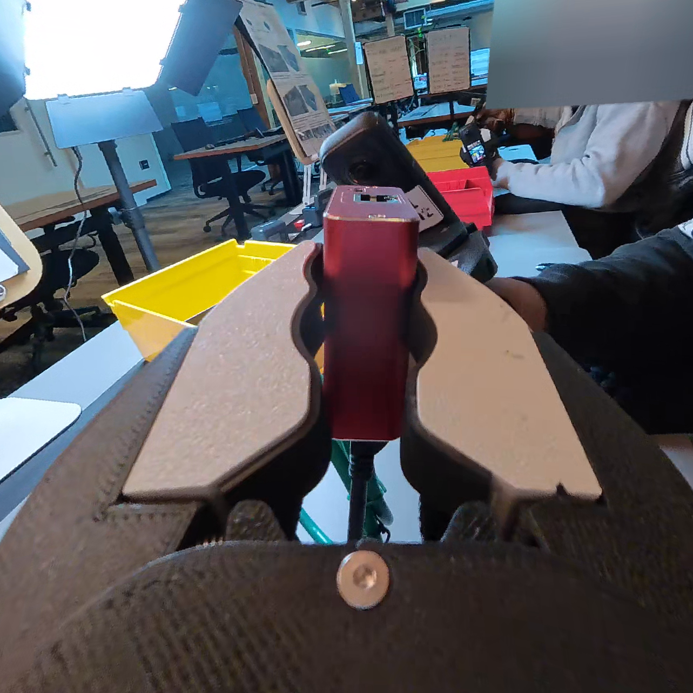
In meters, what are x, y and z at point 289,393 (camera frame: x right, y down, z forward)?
(-0.010, 0.007, 0.081)

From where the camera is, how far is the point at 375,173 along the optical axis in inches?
9.46

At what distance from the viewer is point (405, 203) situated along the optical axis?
0.379 feet

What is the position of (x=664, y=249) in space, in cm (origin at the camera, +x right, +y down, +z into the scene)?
(29.8, -9.3, 38.2)

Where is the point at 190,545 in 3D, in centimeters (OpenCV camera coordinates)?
(-2.0, 2.5, 6.4)

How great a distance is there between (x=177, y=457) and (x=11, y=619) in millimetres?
24

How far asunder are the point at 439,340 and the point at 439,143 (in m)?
1.439

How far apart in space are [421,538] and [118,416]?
286 mm

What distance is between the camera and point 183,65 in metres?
0.695

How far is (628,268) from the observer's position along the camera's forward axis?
1.225 feet

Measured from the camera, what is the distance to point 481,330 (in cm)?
9.2

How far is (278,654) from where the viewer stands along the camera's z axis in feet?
0.163

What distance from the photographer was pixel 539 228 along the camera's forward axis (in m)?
0.788

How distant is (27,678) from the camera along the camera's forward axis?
0.050 meters

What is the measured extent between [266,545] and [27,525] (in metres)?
0.034

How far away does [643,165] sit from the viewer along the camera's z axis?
2.618ft
